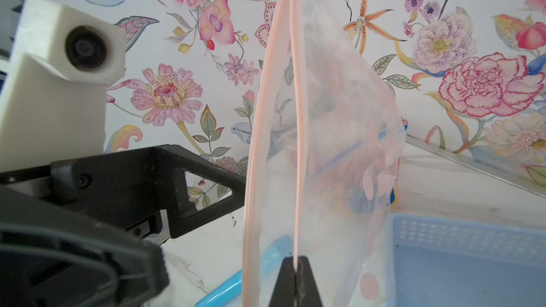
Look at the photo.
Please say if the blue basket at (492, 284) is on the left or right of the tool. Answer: right
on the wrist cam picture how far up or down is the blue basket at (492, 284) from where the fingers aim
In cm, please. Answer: 23.4 centimeters down
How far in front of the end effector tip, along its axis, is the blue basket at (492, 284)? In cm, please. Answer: 14.7 centimeters
